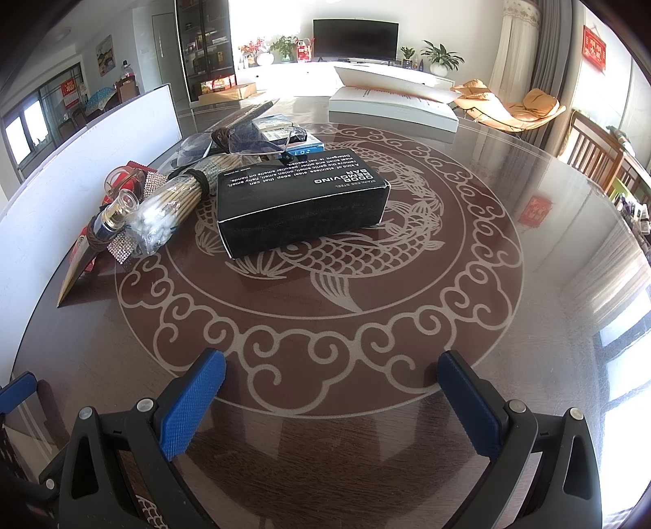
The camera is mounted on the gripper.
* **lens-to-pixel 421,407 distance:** 100 millimetres
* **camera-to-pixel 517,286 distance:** 139 millimetres
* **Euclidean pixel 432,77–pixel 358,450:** 2918 millimetres
